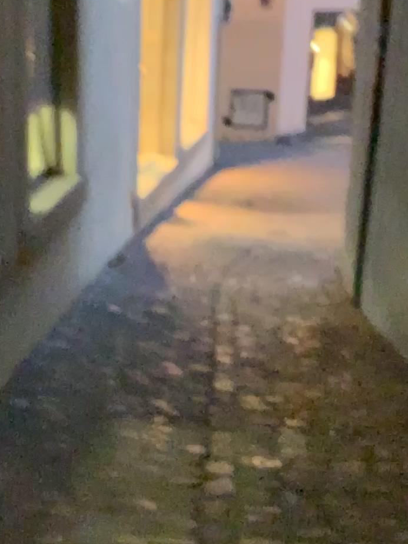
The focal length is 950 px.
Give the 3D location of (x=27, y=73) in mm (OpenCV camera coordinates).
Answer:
(-702, -788, 3705)

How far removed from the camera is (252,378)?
382 cm

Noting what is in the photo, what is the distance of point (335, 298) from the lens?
5004 mm

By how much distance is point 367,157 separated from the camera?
4.89 meters

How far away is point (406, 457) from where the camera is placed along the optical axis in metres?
3.10

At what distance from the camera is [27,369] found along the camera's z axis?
12.1 feet

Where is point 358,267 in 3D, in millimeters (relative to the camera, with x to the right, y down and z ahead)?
(785, -23, 4912)

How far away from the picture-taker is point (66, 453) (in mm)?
2991

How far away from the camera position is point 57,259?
4367 millimetres

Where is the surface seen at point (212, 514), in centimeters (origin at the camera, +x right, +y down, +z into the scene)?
(2, 67, 268)

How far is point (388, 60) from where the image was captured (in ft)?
14.5

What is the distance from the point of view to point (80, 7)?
14.8 ft
